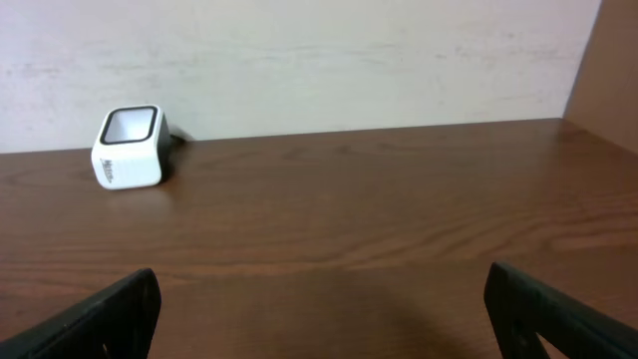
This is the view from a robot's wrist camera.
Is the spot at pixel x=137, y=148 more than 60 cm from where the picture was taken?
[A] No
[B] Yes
[A]
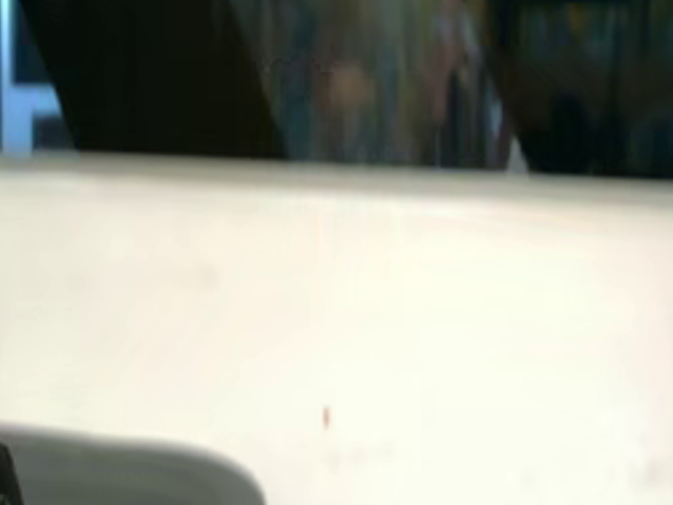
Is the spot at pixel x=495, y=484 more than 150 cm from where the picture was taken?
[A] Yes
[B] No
[B]
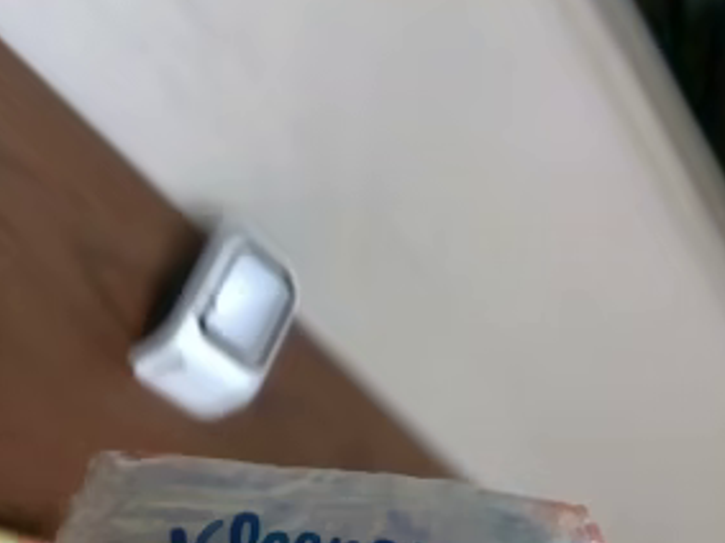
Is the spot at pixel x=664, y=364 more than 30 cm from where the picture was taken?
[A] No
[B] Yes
[B]
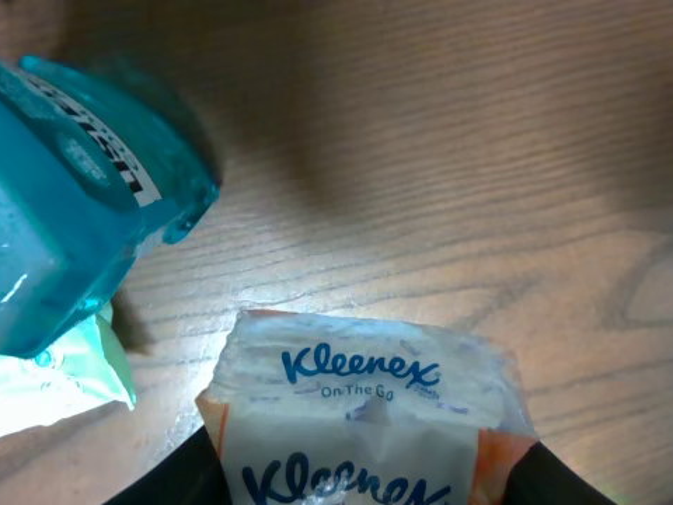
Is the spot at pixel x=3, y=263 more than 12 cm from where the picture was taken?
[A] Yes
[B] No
[B]
